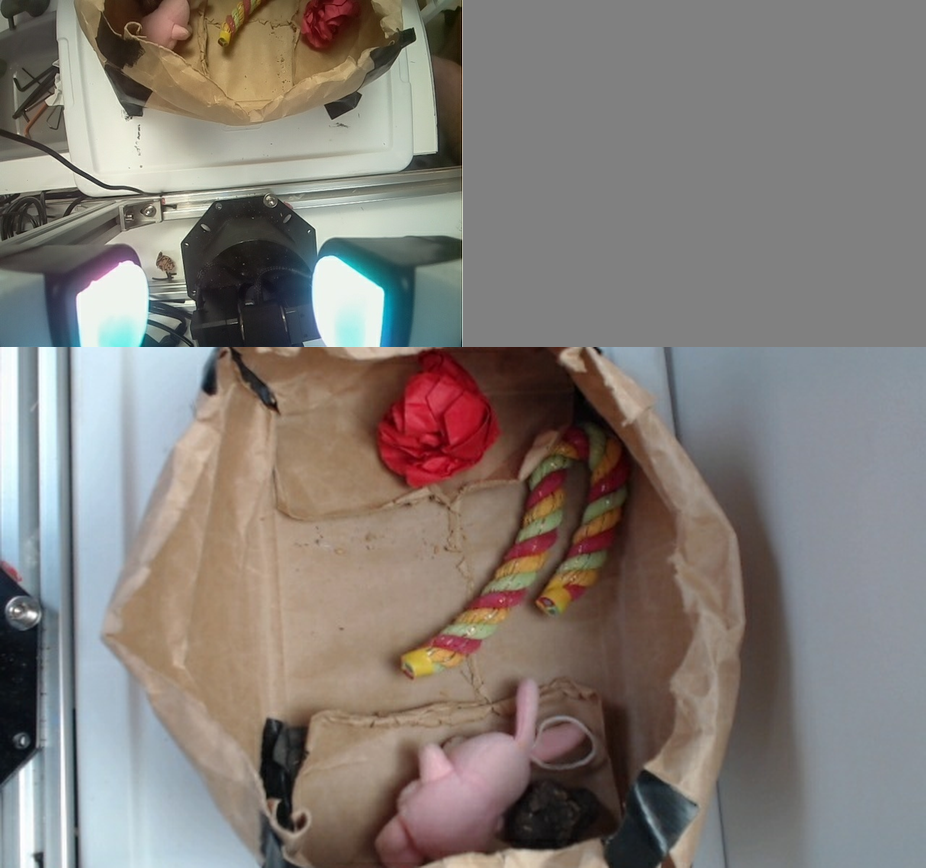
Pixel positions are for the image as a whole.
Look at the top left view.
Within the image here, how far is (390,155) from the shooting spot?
11.22 inches

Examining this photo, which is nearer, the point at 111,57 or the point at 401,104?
the point at 111,57

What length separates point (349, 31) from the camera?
0.254 metres

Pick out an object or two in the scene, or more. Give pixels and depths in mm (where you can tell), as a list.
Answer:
- metal rail [289, 198]
- white tray [253, 145]: 290 mm

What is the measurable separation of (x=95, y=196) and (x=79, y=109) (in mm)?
112

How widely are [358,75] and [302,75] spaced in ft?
0.395

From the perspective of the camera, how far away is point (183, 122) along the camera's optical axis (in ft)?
0.952

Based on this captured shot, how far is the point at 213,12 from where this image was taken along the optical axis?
0.277m

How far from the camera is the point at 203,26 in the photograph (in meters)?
0.277

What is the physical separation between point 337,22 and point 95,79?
28.7cm

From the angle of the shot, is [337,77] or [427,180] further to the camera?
[427,180]

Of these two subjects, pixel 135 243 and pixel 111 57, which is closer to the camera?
pixel 111 57

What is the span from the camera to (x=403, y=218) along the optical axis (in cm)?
29.2

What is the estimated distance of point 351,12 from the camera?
23.5cm

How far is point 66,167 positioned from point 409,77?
0.465 meters

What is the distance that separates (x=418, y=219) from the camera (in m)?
0.292

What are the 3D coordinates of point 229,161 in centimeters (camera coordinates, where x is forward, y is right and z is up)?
(29.2, 1.2, 1.9)

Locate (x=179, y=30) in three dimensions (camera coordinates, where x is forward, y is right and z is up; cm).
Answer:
(25.0, -4.3, 15.7)
